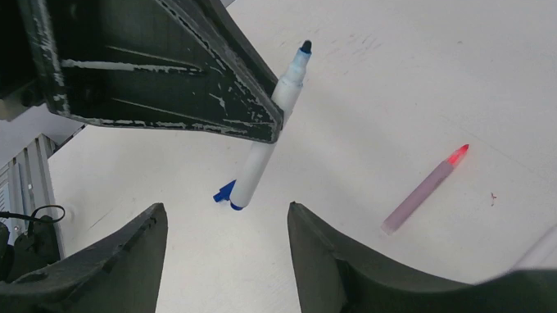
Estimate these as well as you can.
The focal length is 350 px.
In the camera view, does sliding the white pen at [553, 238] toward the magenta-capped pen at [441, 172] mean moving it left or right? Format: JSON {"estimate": "left"}
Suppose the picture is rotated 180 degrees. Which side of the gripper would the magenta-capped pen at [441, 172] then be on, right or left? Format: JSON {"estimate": "left"}
